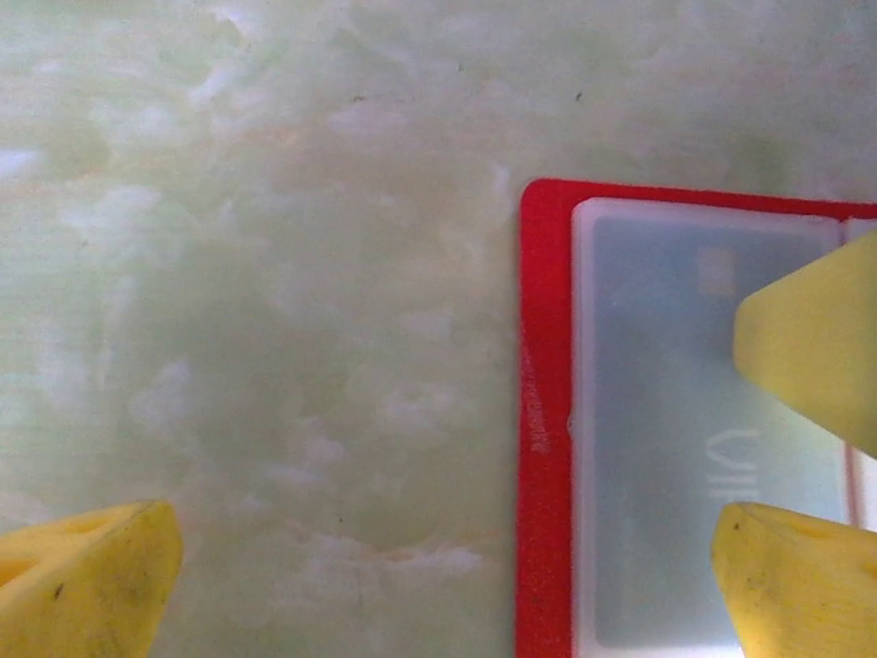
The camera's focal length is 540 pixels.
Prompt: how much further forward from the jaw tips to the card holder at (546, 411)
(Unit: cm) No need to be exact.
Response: 2 cm in the pointing direction.

